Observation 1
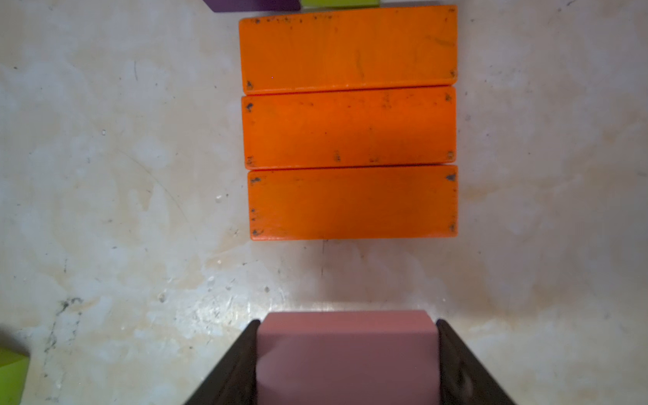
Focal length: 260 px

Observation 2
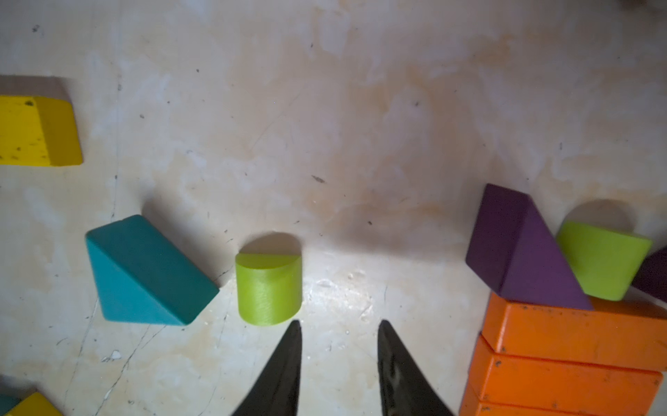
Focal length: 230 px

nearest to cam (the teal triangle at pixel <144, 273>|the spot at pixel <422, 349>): the teal triangle at pixel <144, 273>
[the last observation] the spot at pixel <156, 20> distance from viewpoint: 110 mm
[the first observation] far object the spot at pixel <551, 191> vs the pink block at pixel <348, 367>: the spot at pixel <551, 191>
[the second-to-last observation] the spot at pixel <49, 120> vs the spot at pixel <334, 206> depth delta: 21 mm
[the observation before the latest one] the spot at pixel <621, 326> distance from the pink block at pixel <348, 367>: 143 mm
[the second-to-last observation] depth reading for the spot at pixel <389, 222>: 112 mm
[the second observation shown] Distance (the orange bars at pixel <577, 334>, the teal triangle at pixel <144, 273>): 217 mm
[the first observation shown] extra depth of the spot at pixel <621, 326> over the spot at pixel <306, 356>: 36 mm
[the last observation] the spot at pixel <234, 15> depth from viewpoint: 109 mm
